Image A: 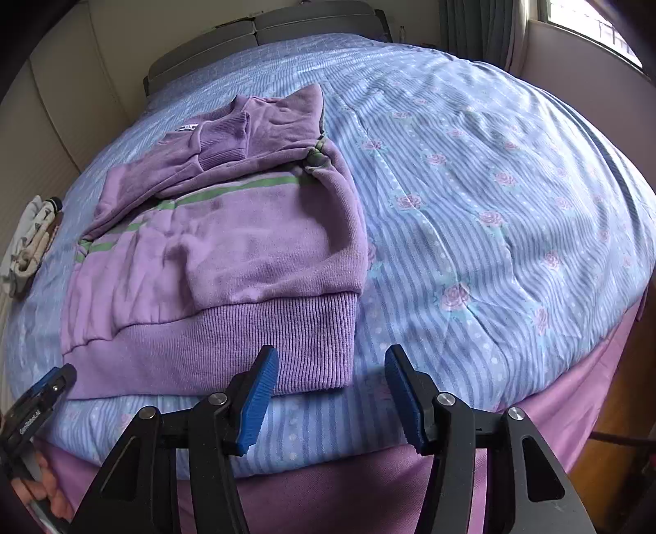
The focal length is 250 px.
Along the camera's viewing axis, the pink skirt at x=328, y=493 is 8 centimeters out.
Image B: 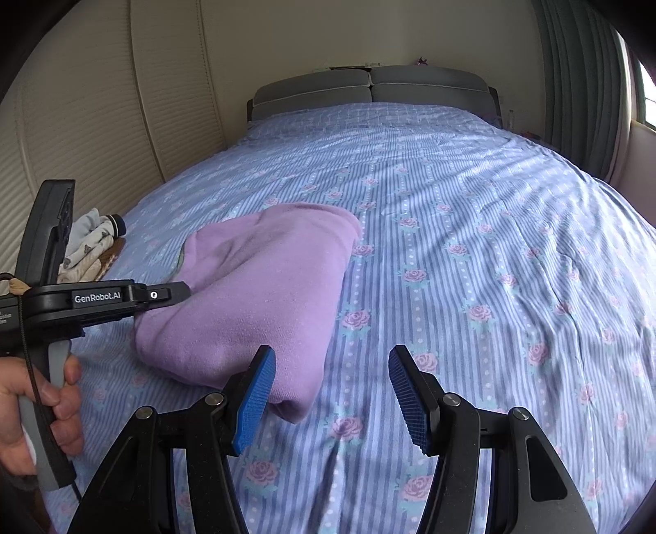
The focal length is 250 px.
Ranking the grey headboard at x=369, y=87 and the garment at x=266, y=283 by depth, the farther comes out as the grey headboard.
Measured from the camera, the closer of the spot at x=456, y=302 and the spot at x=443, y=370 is the spot at x=443, y=370.
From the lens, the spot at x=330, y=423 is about 15 centimeters away.
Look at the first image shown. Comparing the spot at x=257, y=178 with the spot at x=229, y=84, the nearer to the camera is the spot at x=257, y=178.
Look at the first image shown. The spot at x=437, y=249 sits 15 centimeters from the camera.
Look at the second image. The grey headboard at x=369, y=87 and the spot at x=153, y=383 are 191 centimeters apart.
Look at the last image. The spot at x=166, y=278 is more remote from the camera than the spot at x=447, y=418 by 22 centimeters.
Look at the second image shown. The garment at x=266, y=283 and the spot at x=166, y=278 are 22 centimeters apart.
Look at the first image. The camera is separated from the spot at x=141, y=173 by 23 centimeters.
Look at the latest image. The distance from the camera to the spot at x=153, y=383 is 18 centimeters.
